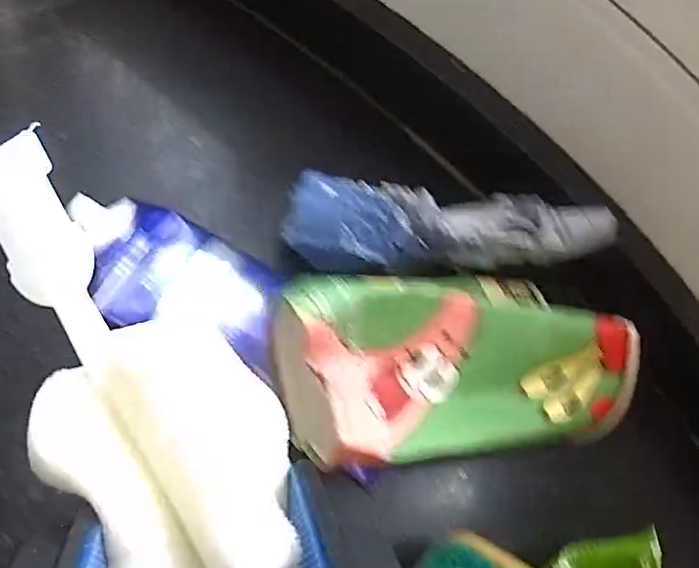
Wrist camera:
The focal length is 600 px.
Using depth, how far is pixel x=76, y=142 from pixel x=144, y=215? Give it in inches. No need to be exact. 2
Using depth, how far is pixel x=164, y=245 from pixel x=346, y=395? Give it in inches. No need to be exact. 3
Using depth, how far is pixel x=248, y=389 from pixel x=274, y=276? Give it in inches. No need to be exact. 4
